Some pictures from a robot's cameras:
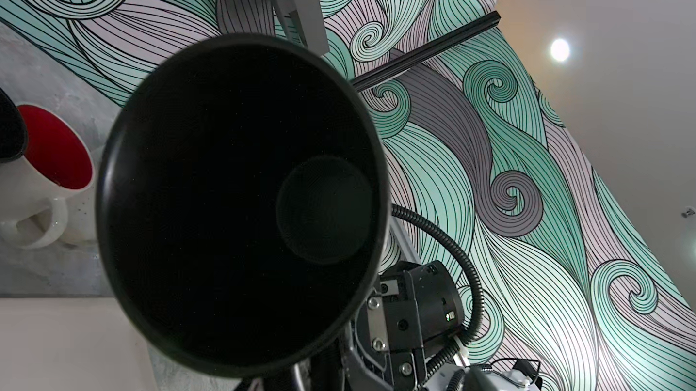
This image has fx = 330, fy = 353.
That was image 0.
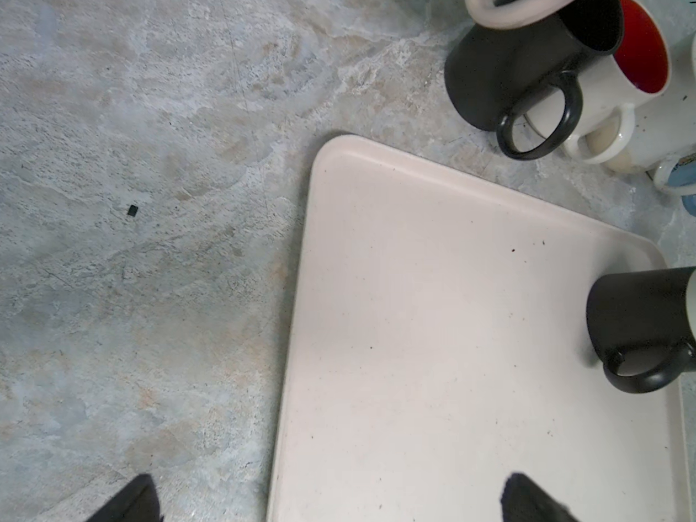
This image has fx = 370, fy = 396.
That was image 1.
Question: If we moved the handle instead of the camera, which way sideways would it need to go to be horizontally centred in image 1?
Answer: left

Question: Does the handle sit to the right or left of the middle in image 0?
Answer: left

